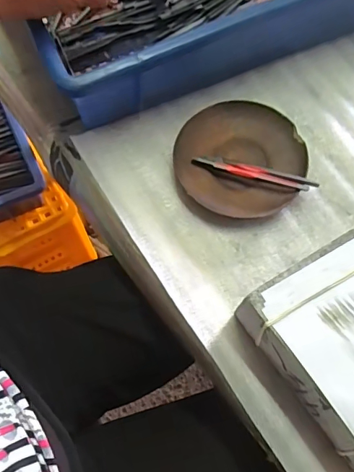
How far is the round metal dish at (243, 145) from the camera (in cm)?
39.7
